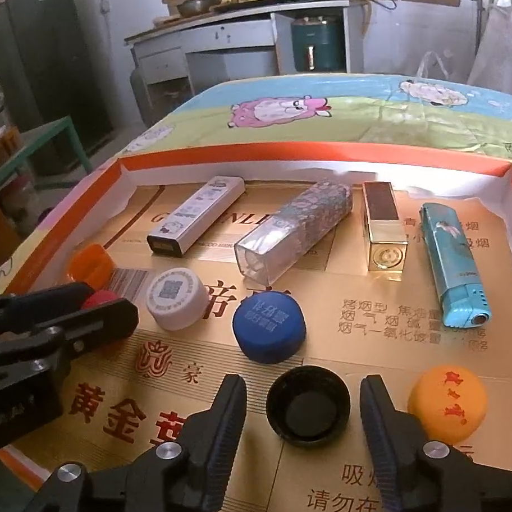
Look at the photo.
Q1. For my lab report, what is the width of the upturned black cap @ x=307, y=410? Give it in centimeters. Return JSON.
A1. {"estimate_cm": 3.0}

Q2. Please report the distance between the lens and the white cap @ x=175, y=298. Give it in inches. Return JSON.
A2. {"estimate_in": 5.9}

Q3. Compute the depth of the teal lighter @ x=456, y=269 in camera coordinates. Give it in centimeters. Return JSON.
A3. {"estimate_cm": 14.9}

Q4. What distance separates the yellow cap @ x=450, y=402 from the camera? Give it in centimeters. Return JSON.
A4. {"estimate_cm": 11.0}

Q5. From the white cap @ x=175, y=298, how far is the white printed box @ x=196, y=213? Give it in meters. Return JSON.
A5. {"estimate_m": 0.069}

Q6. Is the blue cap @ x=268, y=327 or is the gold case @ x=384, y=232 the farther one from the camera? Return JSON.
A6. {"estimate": "gold case"}

